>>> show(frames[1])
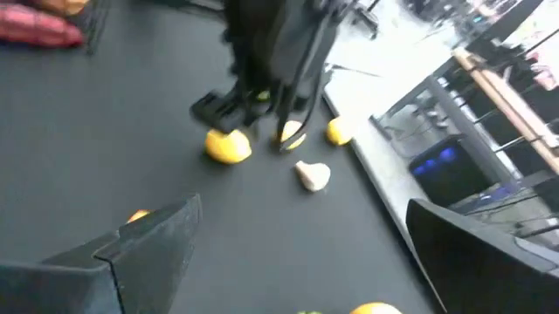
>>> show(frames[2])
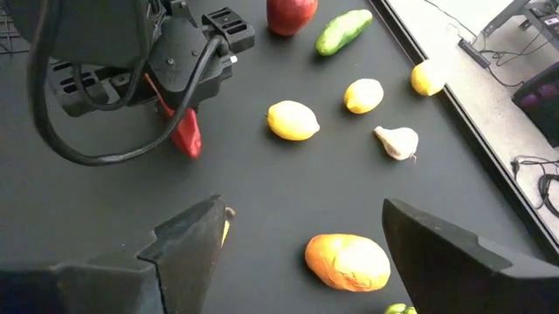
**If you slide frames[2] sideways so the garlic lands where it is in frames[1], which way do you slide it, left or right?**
left

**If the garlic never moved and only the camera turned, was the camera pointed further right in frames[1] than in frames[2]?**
yes

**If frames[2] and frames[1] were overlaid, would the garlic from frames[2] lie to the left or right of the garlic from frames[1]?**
right

